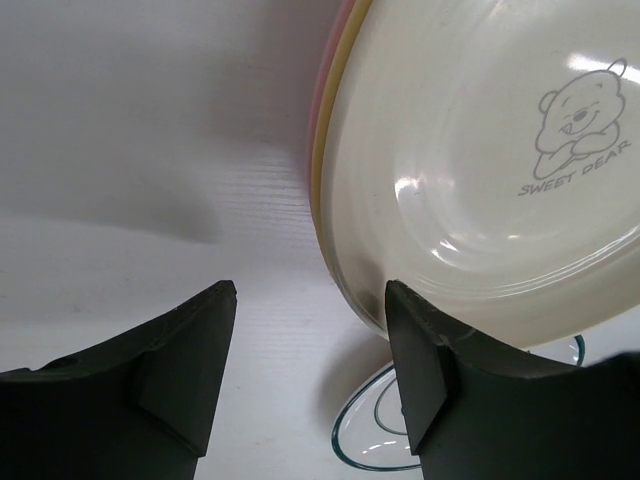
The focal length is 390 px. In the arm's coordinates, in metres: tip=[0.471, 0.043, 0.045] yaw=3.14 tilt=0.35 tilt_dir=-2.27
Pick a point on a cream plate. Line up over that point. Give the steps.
Cream plate: pixel (481, 170)
Going straight down, the gripper lands at: (296, 250)
Offset right in the picture ≈ 0.069 m
Offset up in the picture ≈ 0.037 m
Picture right, in the arm's axes = (cos(yaw), sin(yaw)) = (cos(3.14), sin(3.14)) = (-1.000, 0.002)
Picture up, in the arm's axes = (-sin(yaw), cos(yaw)) = (-0.002, -1.000)
Move = offset right * picture right + offset up * picture up = 0.069 * (-1.000, 0.002) + 0.037 * (-0.002, -1.000) = (-0.069, -0.037) m
Target = tip + move = (0.471, 0.043) + (-0.069, -0.037) = (0.402, 0.006) m
Distance to move = sqrt((-0.069)^2 + (-0.037)^2) = 0.078 m
Lined up to begin with (within 0.02 m)? 0.078 >= 0.02, so no
